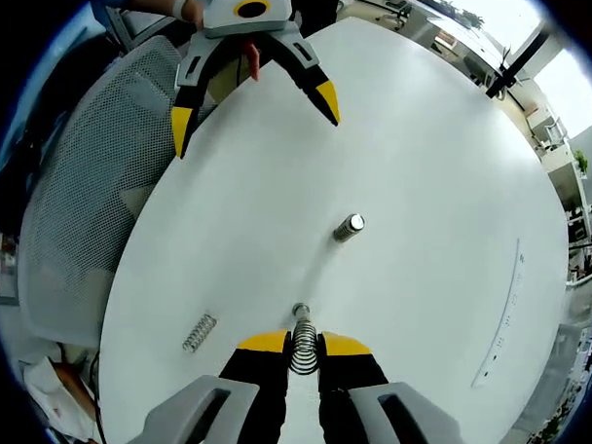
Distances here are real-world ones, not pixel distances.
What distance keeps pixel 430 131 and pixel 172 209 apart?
0.391 meters

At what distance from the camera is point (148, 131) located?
0.220 m

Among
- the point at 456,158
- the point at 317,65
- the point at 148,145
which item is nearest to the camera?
the point at 317,65

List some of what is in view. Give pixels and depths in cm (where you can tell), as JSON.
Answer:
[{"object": "grey mesh chair", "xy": [87, 180]}, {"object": "held spring", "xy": [302, 349], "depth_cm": 9.3}]

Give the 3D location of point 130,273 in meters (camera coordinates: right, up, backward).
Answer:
(-0.210, -0.061, -0.195)

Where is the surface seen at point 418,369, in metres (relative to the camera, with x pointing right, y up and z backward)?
(0.158, -0.188, -0.180)

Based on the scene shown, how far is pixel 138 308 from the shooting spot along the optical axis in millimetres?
186

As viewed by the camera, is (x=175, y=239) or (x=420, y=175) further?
(x=420, y=175)

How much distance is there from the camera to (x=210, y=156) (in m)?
0.232

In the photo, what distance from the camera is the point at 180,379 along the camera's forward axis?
0.552 ft

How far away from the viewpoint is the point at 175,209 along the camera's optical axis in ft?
0.707

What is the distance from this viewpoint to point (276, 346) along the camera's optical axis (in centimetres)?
8.1

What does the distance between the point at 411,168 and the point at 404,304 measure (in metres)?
0.174

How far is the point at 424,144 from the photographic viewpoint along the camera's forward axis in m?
0.253

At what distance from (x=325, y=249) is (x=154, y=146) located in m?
0.278

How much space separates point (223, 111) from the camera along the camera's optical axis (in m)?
0.250

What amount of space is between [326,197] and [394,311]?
15.1 cm

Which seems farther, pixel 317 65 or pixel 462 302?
pixel 462 302
